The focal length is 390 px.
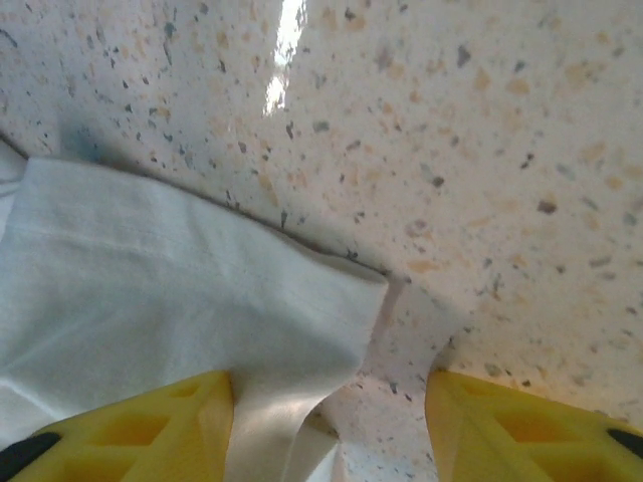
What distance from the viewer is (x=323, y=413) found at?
122 millimetres

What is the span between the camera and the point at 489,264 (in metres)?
0.070

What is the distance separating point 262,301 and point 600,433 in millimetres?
70

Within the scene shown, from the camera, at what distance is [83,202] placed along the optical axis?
0.353 feet

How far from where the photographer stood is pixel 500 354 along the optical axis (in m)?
0.078

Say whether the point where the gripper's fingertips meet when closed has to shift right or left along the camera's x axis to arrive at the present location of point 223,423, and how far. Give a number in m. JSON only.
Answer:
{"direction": "left", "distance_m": 0.023}

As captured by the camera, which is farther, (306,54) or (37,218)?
(37,218)

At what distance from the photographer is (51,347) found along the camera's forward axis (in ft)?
0.339

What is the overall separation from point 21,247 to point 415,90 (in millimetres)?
113

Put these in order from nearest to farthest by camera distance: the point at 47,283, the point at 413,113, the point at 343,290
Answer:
the point at 413,113 → the point at 343,290 → the point at 47,283

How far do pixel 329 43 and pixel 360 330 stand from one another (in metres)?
0.057

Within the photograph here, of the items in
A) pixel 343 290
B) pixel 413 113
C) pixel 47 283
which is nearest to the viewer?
pixel 413 113

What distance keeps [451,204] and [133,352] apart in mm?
86

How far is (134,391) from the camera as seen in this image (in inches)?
3.83

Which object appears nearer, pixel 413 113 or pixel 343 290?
pixel 413 113

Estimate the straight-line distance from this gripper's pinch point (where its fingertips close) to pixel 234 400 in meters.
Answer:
0.023

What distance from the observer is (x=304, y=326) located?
92 millimetres

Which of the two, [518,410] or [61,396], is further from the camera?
[61,396]

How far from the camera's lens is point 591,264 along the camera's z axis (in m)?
0.061

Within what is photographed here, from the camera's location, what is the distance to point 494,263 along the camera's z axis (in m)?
0.069

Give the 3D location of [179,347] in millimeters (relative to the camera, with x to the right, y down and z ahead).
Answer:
(-37, 26, 100)

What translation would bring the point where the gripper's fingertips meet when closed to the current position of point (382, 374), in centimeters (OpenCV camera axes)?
(1.4, -0.2, 0.6)

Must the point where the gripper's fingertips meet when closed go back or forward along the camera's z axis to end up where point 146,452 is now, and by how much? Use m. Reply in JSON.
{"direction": "back", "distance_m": 0.034}

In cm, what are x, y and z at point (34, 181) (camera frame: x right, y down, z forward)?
(-8.1, -1.8, 11.0)

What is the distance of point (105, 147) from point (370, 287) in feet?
0.285

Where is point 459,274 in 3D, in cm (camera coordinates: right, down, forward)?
(2.6, 0.6, 7.4)

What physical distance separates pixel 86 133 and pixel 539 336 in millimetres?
126
